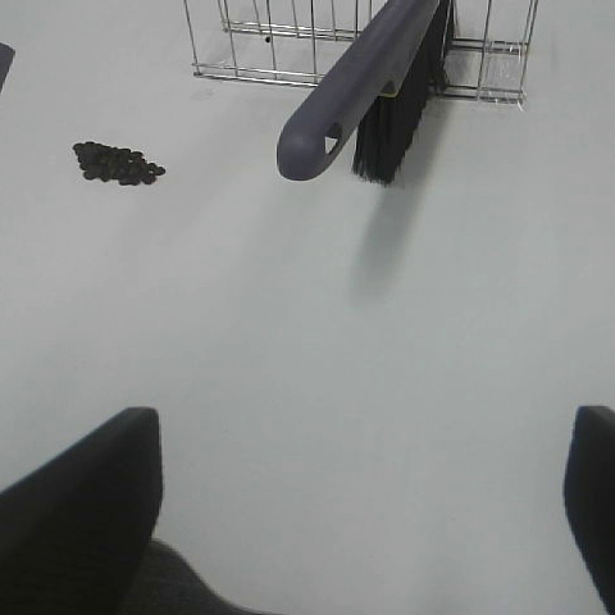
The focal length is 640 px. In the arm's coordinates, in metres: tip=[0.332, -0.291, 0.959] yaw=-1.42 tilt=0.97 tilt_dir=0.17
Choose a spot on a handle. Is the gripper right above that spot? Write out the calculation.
Handle: at (373, 67)
Spot straight below the gripper: below the image
Error right in the image ≈ 0.008 m
Error up in the image ≈ 0.299 m
Image right, in the arm's axes = (cos(yaw), sin(yaw)) = (cos(-1.42), sin(-1.42)) = (0.150, -0.989)
Image up, in the arm's axes = (-sin(yaw), cos(yaw)) = (0.989, 0.150)
Move = error right * image right + error up * image up = 0.008 * (0.150, -0.989) + 0.299 * (0.989, 0.150) = (0.297, 0.037) m
Target = tip + move = (0.332, -0.291) + (0.297, 0.037) = (0.629, -0.254) m
Distance to move = sqrt(0.297^2 + 0.037^2) = 0.299 m
Lined up (within 0.02 m)? 0.299 >= 0.02, so no
